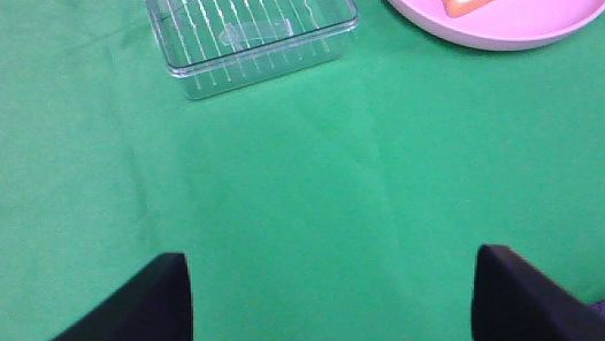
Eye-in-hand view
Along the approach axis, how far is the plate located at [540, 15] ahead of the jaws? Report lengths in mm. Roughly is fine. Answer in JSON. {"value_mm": 357}
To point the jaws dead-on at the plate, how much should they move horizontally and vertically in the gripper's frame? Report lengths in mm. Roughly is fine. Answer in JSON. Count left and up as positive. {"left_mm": -174, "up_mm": 3}
